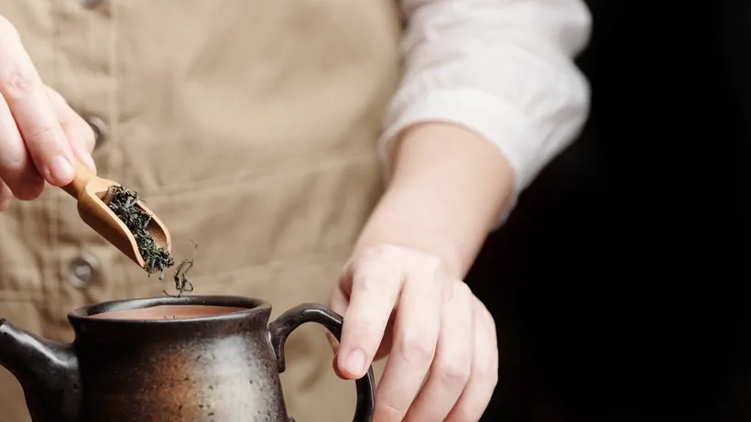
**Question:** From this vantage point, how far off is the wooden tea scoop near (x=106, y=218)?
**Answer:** Maybe 782 millimeters.

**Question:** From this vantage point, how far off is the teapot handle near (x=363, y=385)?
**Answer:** Maybe 771 millimeters.

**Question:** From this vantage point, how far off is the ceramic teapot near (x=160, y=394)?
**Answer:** Maybe 721 millimeters.

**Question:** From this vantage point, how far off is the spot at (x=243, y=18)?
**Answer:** Maybe 1046 millimeters.

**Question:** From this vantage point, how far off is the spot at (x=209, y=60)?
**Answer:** Maybe 1043 millimeters.

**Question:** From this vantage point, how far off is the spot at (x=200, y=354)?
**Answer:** Maybe 725 millimeters.

